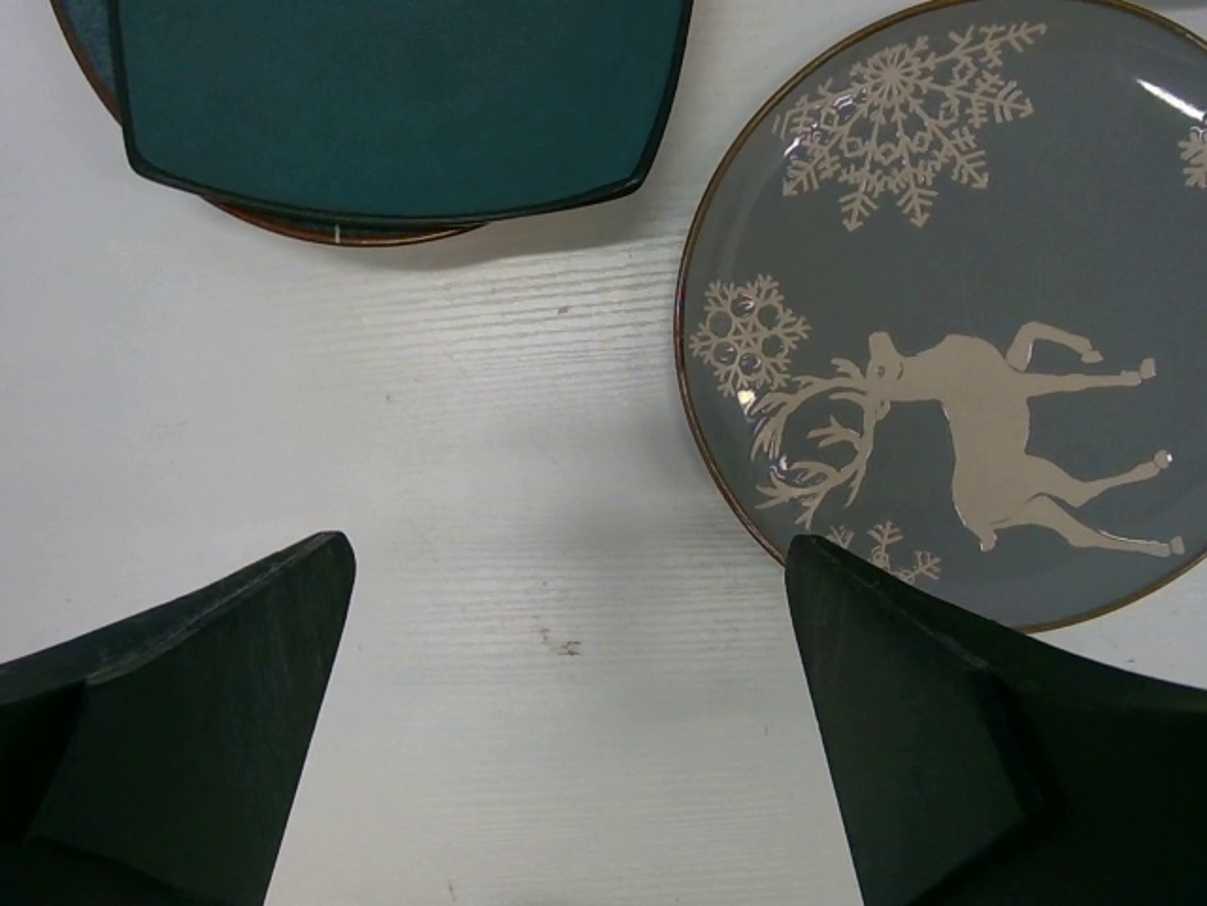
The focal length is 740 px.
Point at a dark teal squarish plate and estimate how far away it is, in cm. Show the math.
Pixel: (412, 114)
Opposite edges: (121, 114), (668, 114)
Apparent size = 668 - 121 = 547 px
Real size ≈ 17.2 cm
Depth = focal length × real size / apparent size = 740 × 17.2 / 547 = 23.3 cm
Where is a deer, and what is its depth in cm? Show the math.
Pixel: (1004, 486)
Opposite edges: (965, 525), (969, 336)
Apparent size = √((969 - 965)² + (525 - 336)²) = 189 px
Real size ≈ 6.7 cm
Depth = focal length × real size / apparent size = 740 × 6.7 / 189 = 26.2 cm
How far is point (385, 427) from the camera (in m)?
0.282
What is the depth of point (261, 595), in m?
0.111
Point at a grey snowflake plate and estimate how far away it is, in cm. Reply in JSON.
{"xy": [940, 316], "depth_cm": 25.7}
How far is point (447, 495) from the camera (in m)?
0.283
